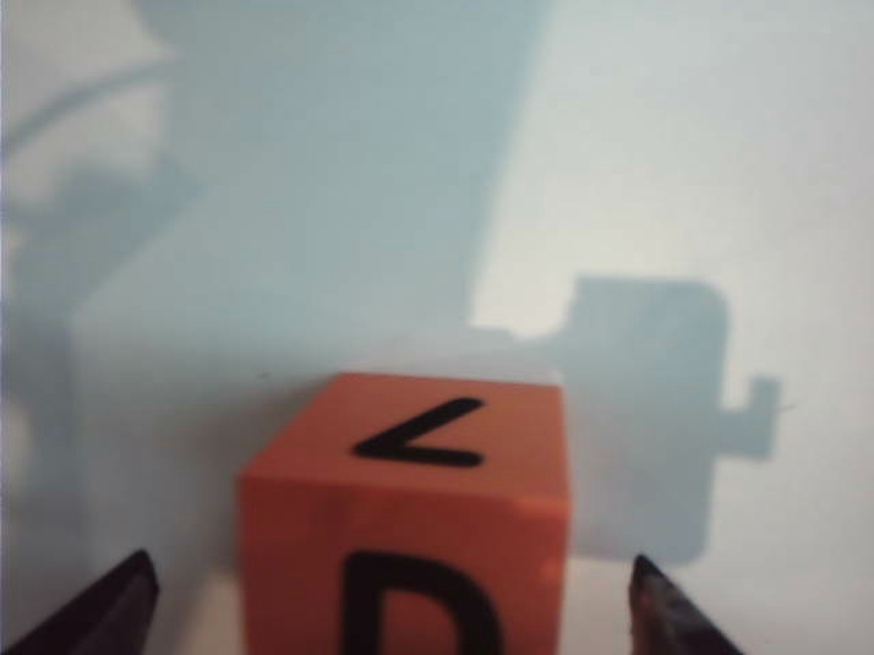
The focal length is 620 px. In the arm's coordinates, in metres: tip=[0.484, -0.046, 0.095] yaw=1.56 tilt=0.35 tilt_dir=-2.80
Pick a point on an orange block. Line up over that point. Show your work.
Orange block: pixel (411, 519)
Where the gripper would land: (388, 577)
Offset right in the image: about 0.004 m
Offset up in the image: about 0.011 m
Image right, in the arm's axes = (cos(yaw), sin(yaw)) = (cos(1.56), sin(1.56)) = (0.011, 1.000)
Image up, in the arm's axes = (-sin(yaw), cos(yaw)) = (-1.000, 0.011)
Move = offset right * image right + offset up * image up = 0.004 * (0.011, 1.000) + 0.011 * (-1.000, 0.011) = (-0.011, 0.004) m
Goal = tip + move = (0.484, -0.046) + (-0.011, 0.004) = (0.473, -0.042) m
Distance to move = sqrt((-0.011)^2 + 0.004^2) = 0.012 m
Already lined up (within 0.02 m)? 0.012 < 0.02, so yes
